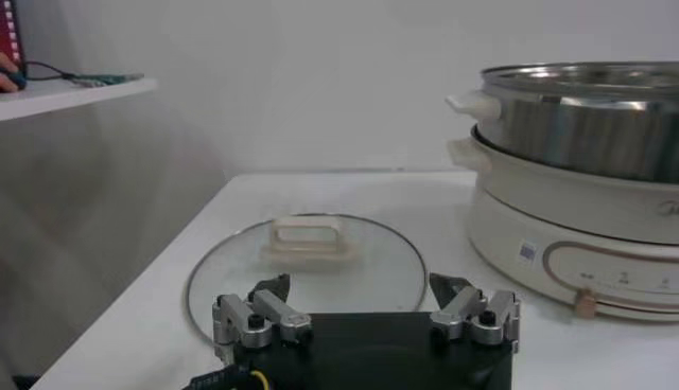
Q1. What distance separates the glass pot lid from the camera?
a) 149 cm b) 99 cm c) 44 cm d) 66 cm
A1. c) 44 cm

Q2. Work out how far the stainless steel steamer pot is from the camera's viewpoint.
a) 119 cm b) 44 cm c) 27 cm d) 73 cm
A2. c) 27 cm

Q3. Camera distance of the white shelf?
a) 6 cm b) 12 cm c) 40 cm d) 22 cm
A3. c) 40 cm

